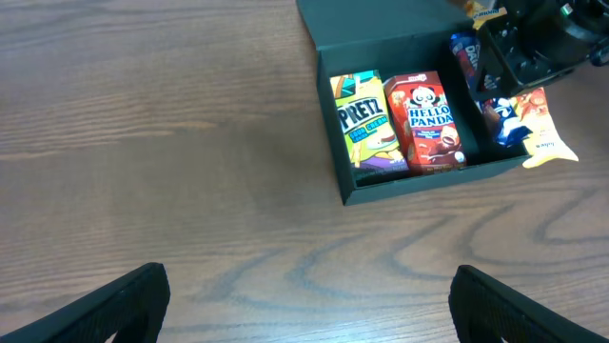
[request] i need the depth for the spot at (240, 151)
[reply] It's 419 mm away.
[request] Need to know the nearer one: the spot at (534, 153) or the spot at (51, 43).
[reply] Should be the spot at (534, 153).
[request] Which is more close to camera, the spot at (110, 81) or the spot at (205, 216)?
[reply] Looks like the spot at (205, 216).
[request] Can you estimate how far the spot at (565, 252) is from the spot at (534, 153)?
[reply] It comes to 125 mm.
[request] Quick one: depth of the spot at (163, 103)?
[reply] Roughly 442 mm.
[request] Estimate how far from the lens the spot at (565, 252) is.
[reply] I'd estimate 374 mm.
